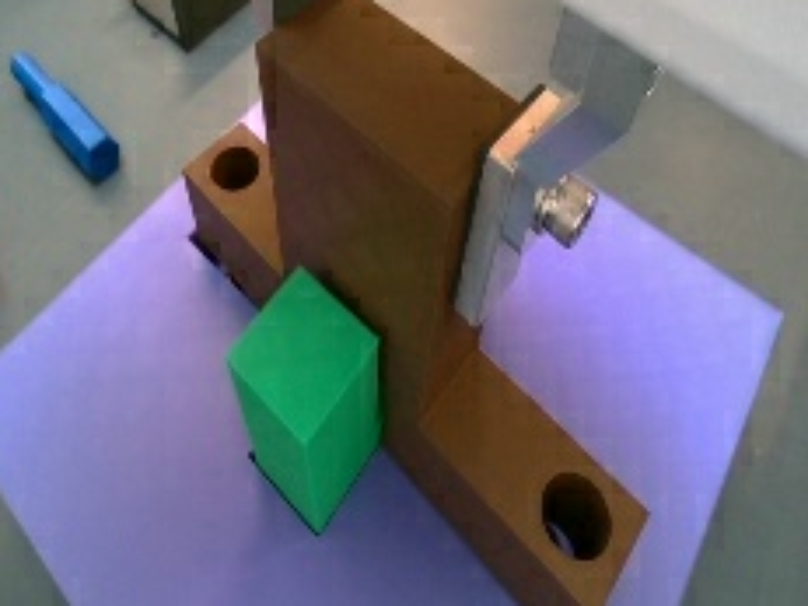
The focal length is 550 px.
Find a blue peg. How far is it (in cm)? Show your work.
Location: (61, 110)
Edges: (47, 129), (79, 101)
Size in the image = sqrt((79 - 47)^2 + (129 - 101)^2) = 43 px
True size ≈ 2.5 cm
Distance = focal length * true size / size in the image = 550 * 2.5 / 43 = 32.0 cm
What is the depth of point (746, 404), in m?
0.198
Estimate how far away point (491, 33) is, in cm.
37.9
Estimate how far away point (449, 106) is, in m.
0.128
